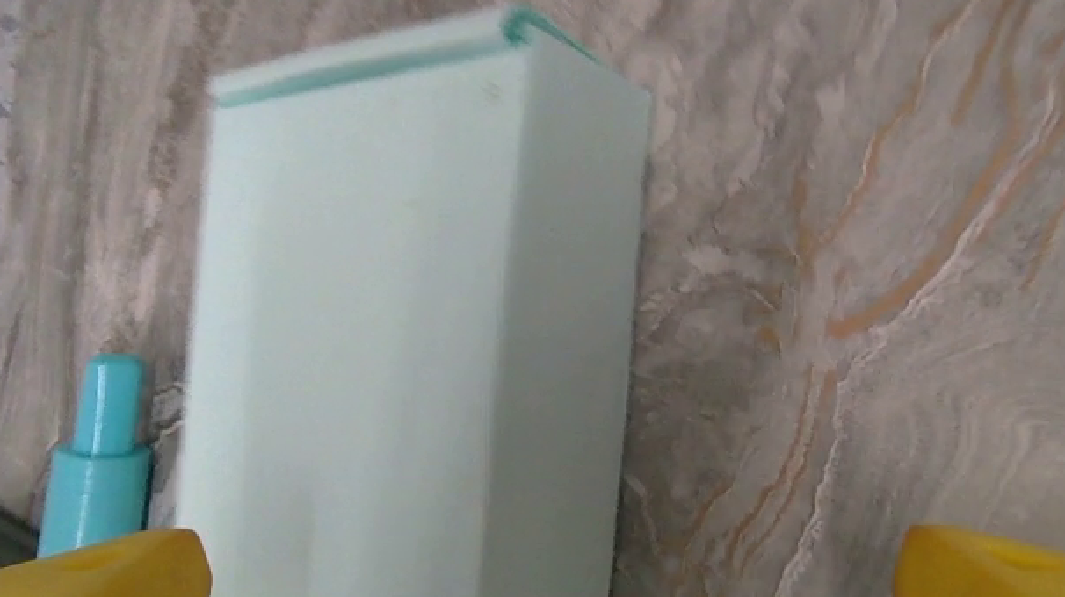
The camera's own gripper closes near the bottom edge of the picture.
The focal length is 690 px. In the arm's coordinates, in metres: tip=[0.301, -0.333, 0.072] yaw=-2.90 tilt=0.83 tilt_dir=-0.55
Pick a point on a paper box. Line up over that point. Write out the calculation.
Paper box: at (408, 383)
Spot straight below the gripper: (713, 514)
Offset right in the picture ≈ -0.037 m
Offset up in the picture ≈ 0.025 m
Picture right, in the arm's axes = (cos(yaw), sin(yaw)) = (cos(-2.90), sin(-2.90)) = (-0.971, -0.239)
Picture up, in the arm's axes = (-sin(yaw), cos(yaw)) = (0.239, -0.971)
Move = offset right * picture right + offset up * picture up = -0.037 * (-0.971, -0.239) + 0.025 * (0.239, -0.971) = (0.042, -0.015) m
Target = tip + move = (0.301, -0.333) + (0.042, -0.015) = (0.343, -0.348) m
Length of the move = sqrt(0.042^2 + (-0.015)^2) = 0.045 m
Lined up to begin with (within 0.02 m)? 0.045 >= 0.02, so no
